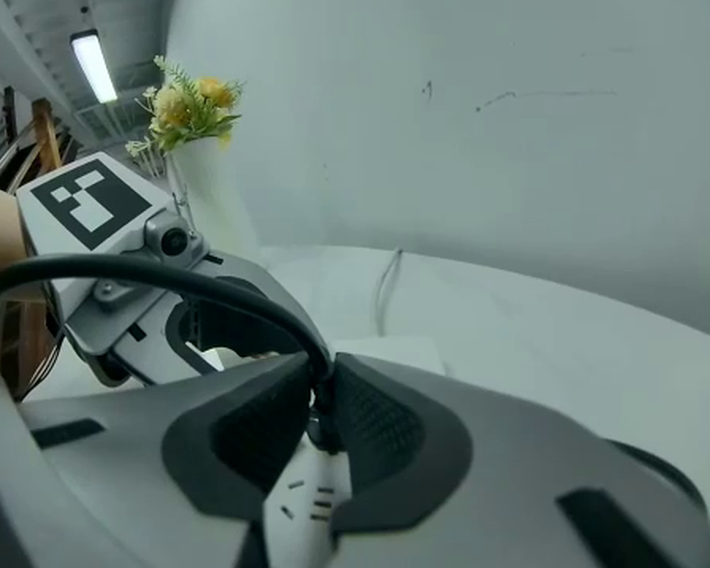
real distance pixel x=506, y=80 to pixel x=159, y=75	335 centimetres
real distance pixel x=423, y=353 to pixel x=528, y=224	20 centimetres
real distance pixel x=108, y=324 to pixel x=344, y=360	11 centimetres
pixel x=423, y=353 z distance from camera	16 centimetres
